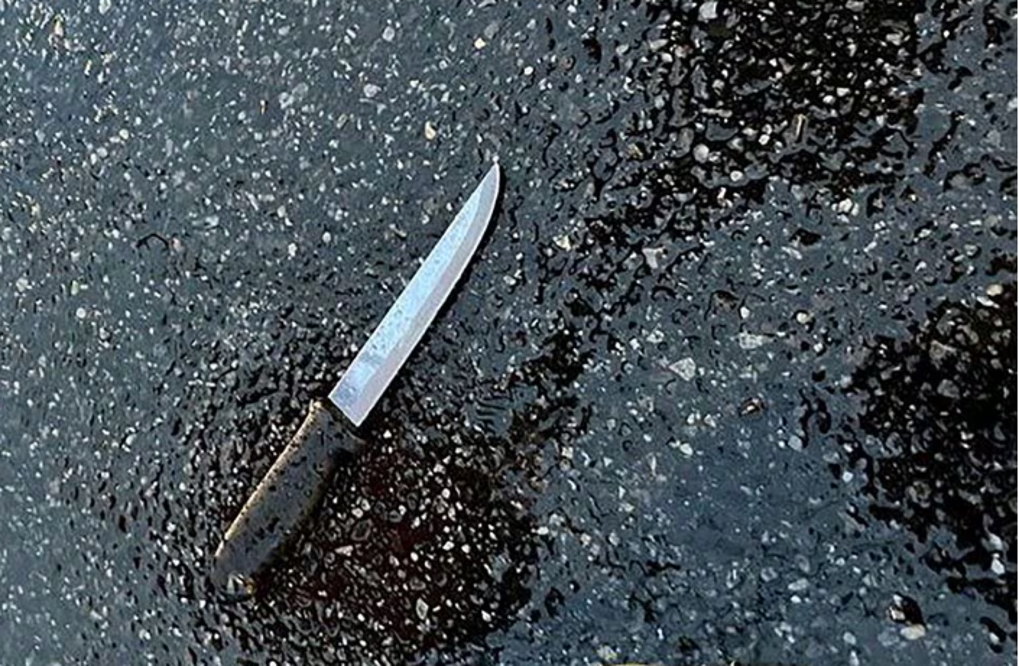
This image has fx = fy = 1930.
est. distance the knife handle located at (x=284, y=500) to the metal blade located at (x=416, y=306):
13 cm.
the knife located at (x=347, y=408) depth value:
108 cm.
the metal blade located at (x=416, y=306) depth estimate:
107 cm.
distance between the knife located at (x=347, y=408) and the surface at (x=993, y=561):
36 cm.
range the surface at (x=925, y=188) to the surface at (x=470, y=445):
29 cm.
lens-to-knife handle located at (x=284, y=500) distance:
109 cm.
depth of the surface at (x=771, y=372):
103 cm.
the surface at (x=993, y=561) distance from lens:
99 cm.
